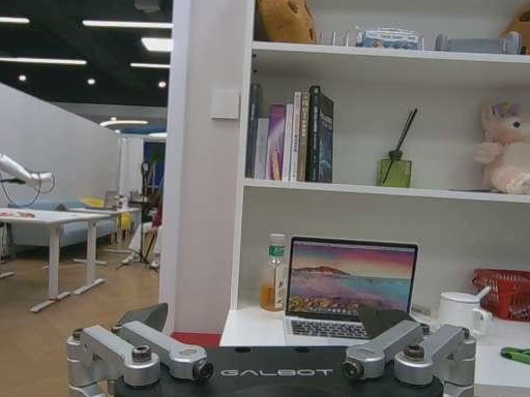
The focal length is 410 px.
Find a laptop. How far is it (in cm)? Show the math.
Location: (349, 293)
Edge pixels: (288, 290), (410, 298)
Span in pixels = sqrt((410 - 288)**2 + (298 - 290)**2) = 122 px
Physical span ~ 29.2 cm
Depth = focal length * physical span / span in pixels = 410 * 29.2 / 122 = 98.1 cm
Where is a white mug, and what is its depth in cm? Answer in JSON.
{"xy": [458, 311], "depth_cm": 92.2}
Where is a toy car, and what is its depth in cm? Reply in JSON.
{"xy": [526, 357], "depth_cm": 81.0}
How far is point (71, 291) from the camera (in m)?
3.850
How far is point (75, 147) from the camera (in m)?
6.601
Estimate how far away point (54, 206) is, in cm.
529.9
